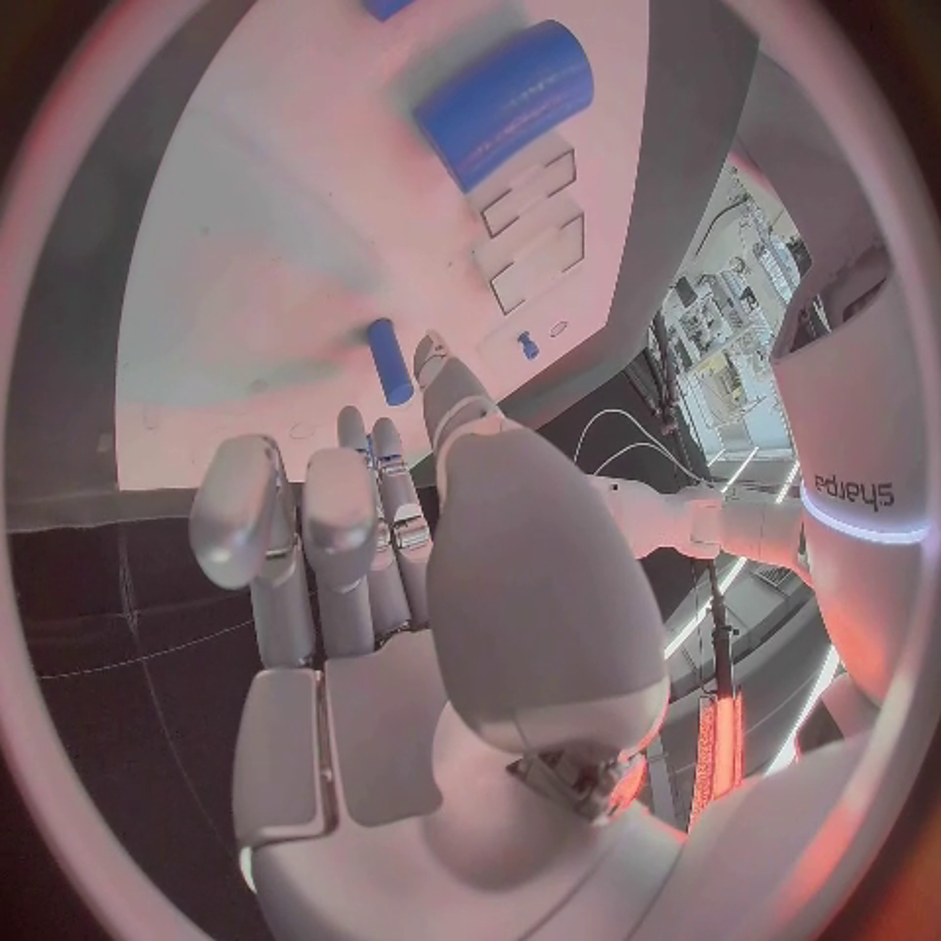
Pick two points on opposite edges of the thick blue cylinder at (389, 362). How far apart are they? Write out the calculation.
Real span ≈ 4.4 cm
Edges: (377, 320), (402, 403)
Span in the image = sqrt((402 - 377)^2 + (403 - 320)^2) = 87 px
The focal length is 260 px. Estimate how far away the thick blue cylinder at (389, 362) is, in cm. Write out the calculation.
Depth = focal length * real span / span in the image = 260 * 4.4 / 87 = 13.1 cm
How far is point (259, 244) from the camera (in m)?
0.074
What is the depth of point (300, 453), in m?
0.227
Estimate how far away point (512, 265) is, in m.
0.137
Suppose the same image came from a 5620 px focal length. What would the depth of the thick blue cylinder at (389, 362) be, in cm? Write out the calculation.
Depth = focal length * real span / span in the image = 5620 * 4.4 / 87 = 284.2 cm
